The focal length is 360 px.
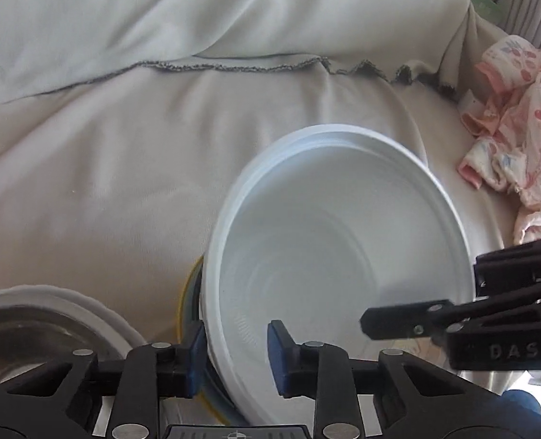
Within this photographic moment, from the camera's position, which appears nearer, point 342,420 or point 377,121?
point 342,420

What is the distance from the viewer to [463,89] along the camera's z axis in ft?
2.281

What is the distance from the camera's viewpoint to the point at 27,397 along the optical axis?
0.189 ft

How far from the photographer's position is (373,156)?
167mm

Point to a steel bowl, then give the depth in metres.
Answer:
[9, 348], 0.177 metres

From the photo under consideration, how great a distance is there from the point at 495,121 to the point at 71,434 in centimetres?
79.0

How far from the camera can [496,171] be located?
0.509 metres

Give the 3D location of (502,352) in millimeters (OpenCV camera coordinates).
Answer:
(84, 45, 102)

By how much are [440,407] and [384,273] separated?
5.10 inches

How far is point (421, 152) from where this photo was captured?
46.4cm

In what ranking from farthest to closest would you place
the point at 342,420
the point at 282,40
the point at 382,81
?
the point at 382,81 → the point at 282,40 → the point at 342,420

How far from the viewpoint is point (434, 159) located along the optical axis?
50.0 cm

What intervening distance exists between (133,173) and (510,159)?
1.878 ft

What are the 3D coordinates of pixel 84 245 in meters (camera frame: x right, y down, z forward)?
(-0.151, 0.020, 0.265)

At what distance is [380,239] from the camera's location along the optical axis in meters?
0.187

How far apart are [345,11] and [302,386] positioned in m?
0.617

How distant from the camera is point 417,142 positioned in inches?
18.78

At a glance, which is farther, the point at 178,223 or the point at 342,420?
the point at 178,223
